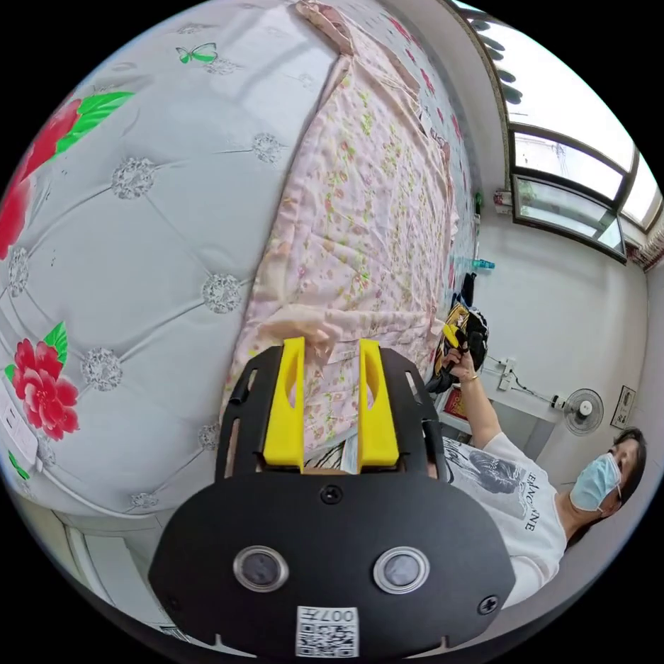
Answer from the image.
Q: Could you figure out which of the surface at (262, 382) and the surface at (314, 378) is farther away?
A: the surface at (314, 378)
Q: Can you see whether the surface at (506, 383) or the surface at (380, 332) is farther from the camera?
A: the surface at (506, 383)
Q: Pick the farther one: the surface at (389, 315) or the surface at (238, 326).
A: the surface at (389, 315)
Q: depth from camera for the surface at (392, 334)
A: 15.6 inches
